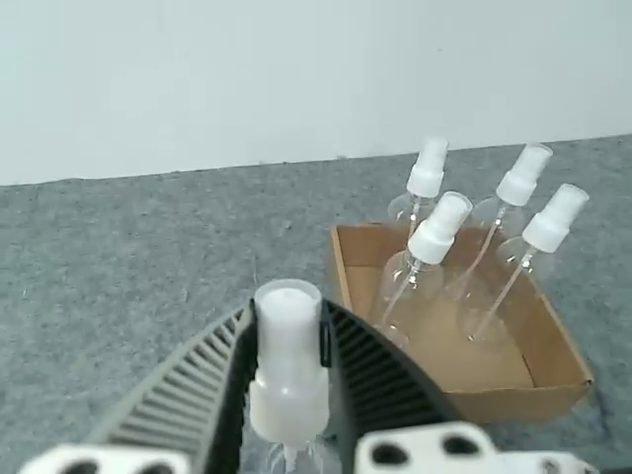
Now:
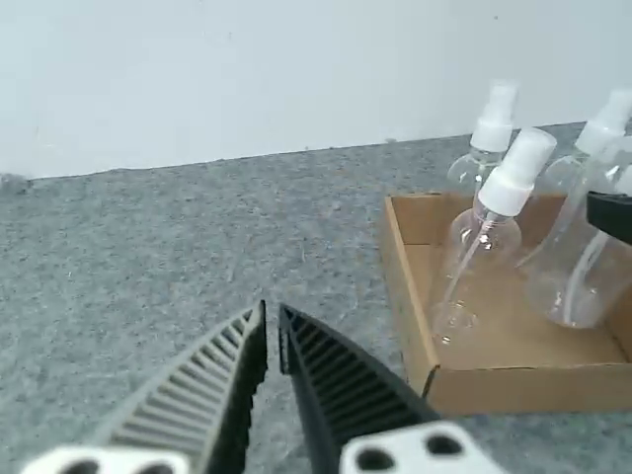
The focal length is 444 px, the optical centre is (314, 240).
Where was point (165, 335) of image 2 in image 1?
[121, 356]
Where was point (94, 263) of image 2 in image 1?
[48, 280]
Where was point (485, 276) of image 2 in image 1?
[413, 309]
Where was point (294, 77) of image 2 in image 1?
[250, 97]
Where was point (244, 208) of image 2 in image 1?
[199, 225]
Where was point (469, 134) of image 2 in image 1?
[413, 153]
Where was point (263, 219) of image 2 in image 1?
[217, 237]
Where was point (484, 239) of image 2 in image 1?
[412, 280]
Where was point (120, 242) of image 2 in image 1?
[75, 259]
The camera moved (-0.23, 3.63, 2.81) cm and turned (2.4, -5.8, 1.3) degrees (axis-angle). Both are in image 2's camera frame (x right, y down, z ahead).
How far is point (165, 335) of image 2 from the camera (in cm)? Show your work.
In image 1: (121, 356)
Lens distortion: small
Corrected for the turn = (121, 356) rotated by (-2.4, 5.8, -1.3) degrees = (173, 375)
Disparity in y = 375 - 335 = 40 px
Pixels from centre = 375 - 240 = 135 px
Depth = (focal length * move down - pixels from centre * move ahead) / disparity = (444 * 3.63 - 135 * 2.81) / 40 = (1611.72 - 379.35) / 40 = 1232.37 / 40 = 30.8 cm
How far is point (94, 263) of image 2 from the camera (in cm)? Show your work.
In image 1: (48, 280)
Lens distortion: small
Corrected for the turn = (48, 280) rotated by (-2.4, 5.8, -1.3) degrees = (106, 301)
Disparity in y = 301 - 263 = 38 px
Pixels from centre = 301 - 240 = 61 px
Depth = (focal length * move down - pixels from centre * move ahead) / disparity = (444 * 3.63 - 61 * 2.81) / 38 = (1611.72 - 171.41) / 38 = 1440.31 / 38 = 37.9 cm
